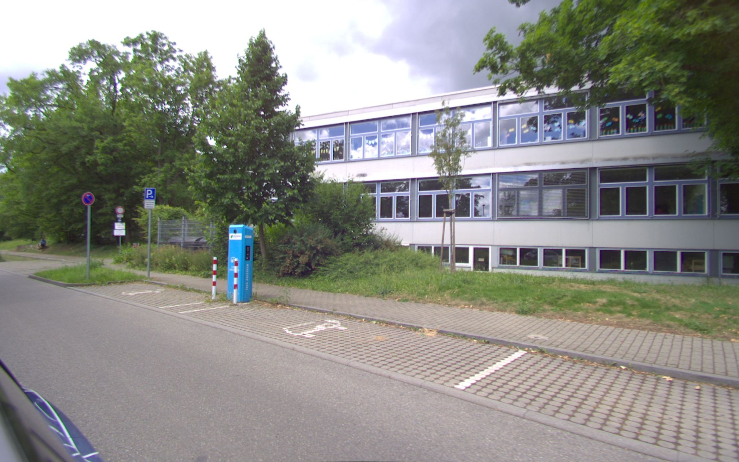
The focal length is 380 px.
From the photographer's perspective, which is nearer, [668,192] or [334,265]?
[334,265]

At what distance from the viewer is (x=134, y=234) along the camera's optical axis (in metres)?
35.5

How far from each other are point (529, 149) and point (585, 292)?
1379cm

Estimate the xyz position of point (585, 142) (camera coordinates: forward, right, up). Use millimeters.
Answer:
(19195, 11067, 4221)

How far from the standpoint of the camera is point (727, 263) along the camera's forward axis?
1668 cm

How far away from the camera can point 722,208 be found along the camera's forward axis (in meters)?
16.8

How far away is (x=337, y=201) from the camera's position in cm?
1447

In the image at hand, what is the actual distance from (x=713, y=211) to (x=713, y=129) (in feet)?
16.2

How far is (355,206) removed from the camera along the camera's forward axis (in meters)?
14.5

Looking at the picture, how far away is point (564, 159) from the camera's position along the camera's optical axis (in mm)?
19553

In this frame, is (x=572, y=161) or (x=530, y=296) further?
(x=572, y=161)

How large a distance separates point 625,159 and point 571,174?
2.61 m

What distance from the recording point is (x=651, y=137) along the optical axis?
18.0m

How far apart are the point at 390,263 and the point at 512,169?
11.2 meters

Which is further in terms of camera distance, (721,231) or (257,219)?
(721,231)

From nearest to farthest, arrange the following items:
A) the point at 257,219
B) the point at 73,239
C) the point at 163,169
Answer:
the point at 257,219, the point at 163,169, the point at 73,239

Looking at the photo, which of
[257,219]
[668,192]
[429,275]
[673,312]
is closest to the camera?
[673,312]

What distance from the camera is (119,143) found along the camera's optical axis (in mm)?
32927

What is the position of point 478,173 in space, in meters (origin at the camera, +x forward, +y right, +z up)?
(21.27, 6.37, 3.01)

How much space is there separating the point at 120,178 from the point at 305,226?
29.4m

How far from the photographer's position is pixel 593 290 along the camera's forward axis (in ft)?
28.6

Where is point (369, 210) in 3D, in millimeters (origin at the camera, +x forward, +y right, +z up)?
(14777, 234, 711)

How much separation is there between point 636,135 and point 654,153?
1.17 m
